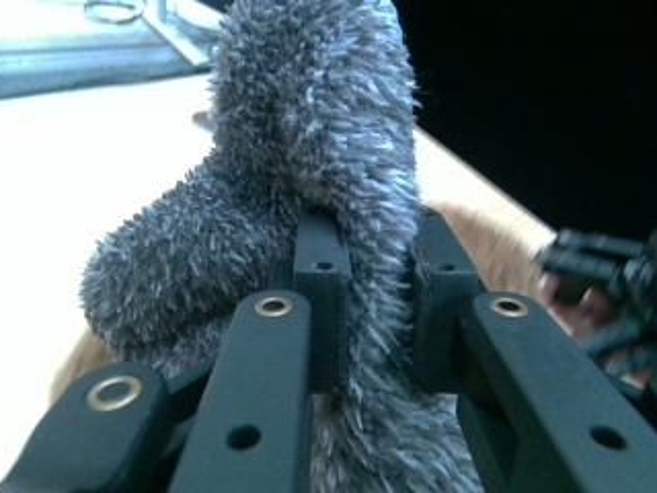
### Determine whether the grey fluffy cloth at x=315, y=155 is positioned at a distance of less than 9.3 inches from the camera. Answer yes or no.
yes

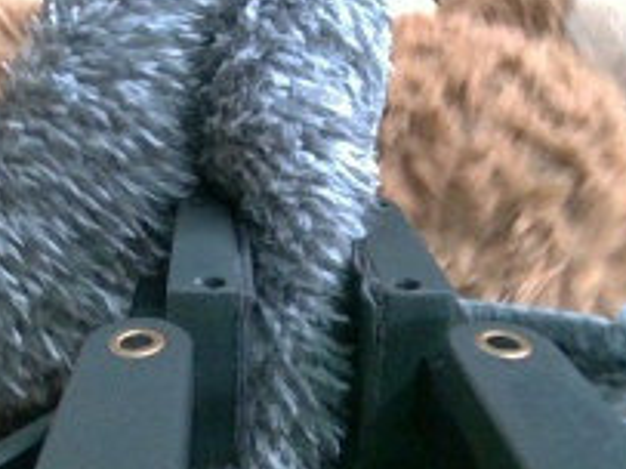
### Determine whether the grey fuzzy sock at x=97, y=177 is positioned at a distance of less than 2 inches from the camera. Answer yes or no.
no

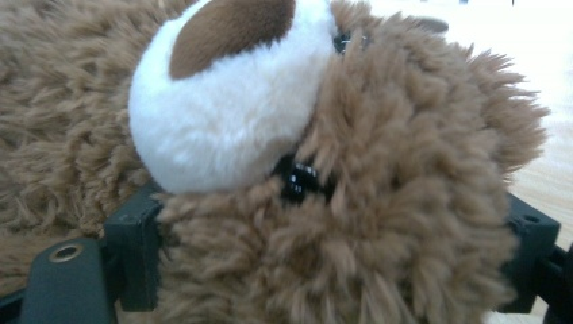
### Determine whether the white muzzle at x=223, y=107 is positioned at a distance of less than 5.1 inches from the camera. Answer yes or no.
yes

